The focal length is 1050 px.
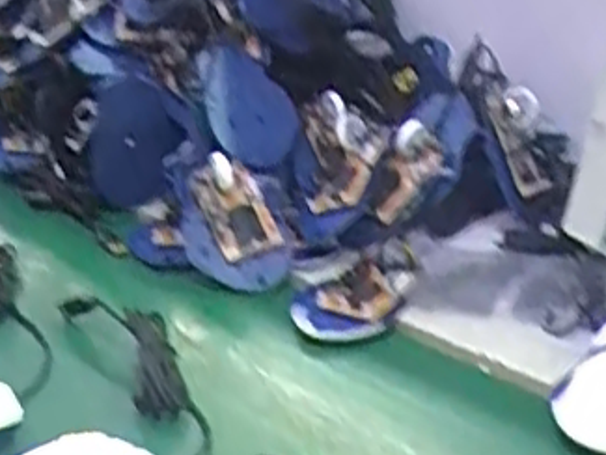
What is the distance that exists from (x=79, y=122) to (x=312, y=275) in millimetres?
349

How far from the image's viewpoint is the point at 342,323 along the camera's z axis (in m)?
0.731

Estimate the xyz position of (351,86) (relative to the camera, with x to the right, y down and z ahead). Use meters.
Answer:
(0.048, -0.141, 1.052)

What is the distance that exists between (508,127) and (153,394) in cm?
40.3

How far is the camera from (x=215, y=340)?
2.584 ft

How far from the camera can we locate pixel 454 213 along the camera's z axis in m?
0.858

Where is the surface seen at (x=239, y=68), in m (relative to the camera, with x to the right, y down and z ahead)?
(-0.059, -0.147, 0.968)

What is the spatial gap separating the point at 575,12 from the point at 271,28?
0.311 meters

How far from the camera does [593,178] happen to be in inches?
25.83

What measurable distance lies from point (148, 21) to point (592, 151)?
0.511m

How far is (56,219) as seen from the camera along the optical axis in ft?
3.351

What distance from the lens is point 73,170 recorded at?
3.571 feet

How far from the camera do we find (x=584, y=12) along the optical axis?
1069mm

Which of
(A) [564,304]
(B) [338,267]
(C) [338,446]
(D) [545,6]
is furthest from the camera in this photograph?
(D) [545,6]

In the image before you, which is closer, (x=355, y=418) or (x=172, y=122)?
(x=355, y=418)

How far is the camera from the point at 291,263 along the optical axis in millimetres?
826

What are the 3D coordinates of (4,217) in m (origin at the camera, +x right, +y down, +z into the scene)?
(-0.308, -0.011, 1.068)

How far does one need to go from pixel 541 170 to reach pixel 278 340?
29.5 centimetres

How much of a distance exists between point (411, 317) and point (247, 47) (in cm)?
36.4

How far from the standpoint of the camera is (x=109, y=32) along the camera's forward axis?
1.091m

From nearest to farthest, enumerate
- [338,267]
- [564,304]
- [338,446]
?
[338,446]
[564,304]
[338,267]

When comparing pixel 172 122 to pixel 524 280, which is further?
pixel 172 122

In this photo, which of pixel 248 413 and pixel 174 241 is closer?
pixel 248 413
